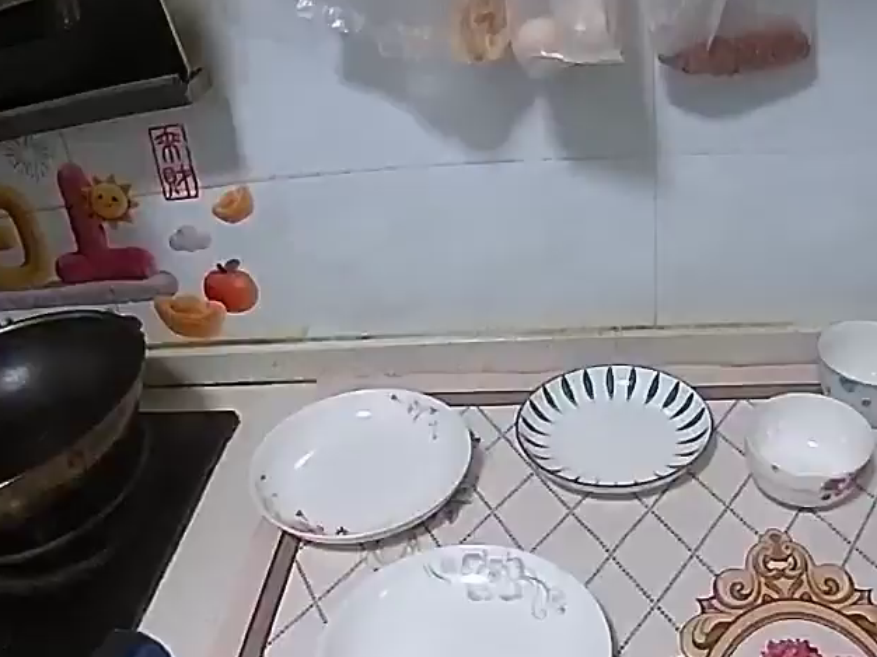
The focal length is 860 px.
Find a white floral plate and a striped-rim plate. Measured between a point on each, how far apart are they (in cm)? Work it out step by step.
White floral plate: at (363, 465), depth ≈ 80.2 cm
Striped-rim plate: at (612, 429), depth ≈ 81.6 cm
Gap across the image ≈ 23.9 cm
Depth gap = 81.6 - 80.2 = 1.4 cm
Total distance = √(gap across the image² + depth gap²) = √(23.9² + 1.4²) = 23.9 cm
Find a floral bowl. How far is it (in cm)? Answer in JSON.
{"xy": [810, 447], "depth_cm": 73.3}
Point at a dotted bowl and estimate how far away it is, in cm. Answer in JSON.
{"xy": [874, 370], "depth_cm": 79.4}
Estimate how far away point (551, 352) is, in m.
0.89
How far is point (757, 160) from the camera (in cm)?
76.0
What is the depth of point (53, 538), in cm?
65.3
